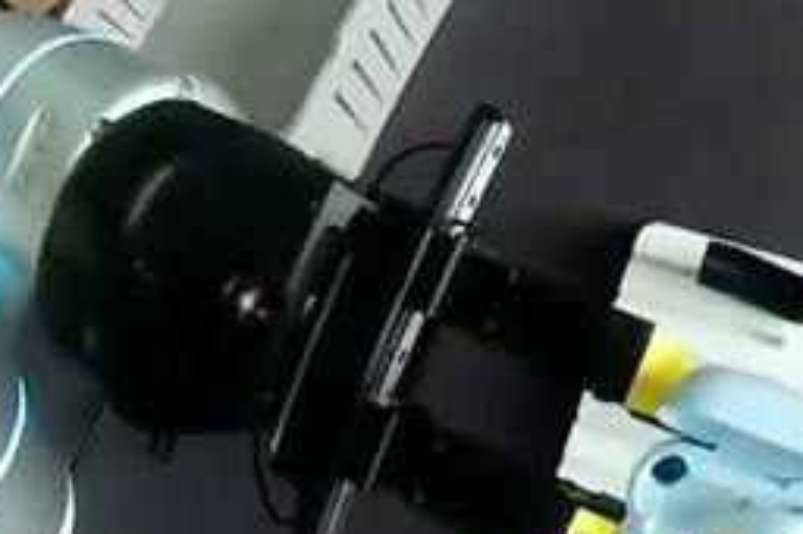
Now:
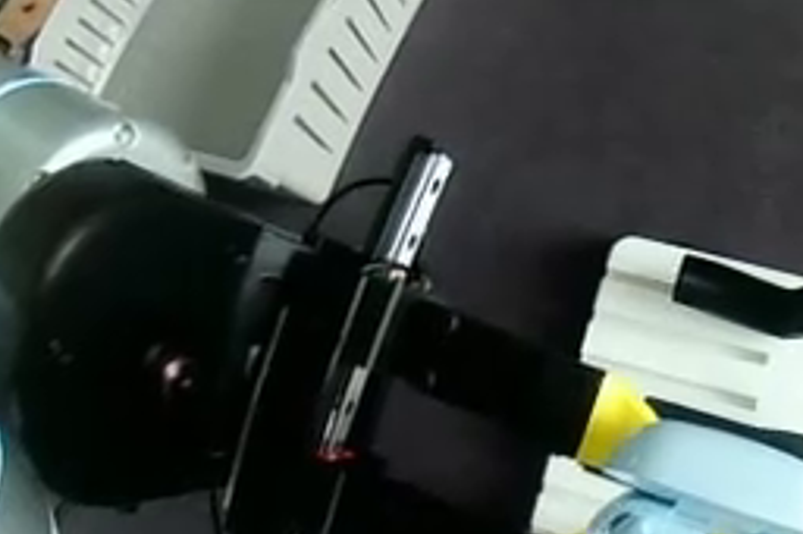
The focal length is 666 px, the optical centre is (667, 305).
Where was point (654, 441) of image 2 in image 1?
[701, 387]
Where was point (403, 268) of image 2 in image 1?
[463, 225]
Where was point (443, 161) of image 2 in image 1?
[505, 129]
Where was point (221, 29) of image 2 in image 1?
[249, 10]
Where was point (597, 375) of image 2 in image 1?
[647, 326]
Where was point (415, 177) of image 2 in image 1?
[478, 142]
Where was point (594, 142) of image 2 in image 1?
[623, 133]
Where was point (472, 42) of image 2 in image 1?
[506, 32]
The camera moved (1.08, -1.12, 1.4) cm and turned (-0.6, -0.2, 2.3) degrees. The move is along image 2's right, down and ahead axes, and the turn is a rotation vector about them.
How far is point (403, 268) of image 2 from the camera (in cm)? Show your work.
Match in image 1: (463, 225)
Lens distortion: too large to triangulate
Estimated depth ~ 14.7 cm
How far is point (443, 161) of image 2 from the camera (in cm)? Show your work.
Match in image 1: (505, 129)
Lens distortion: too large to triangulate
Estimated depth ~ 15.7 cm
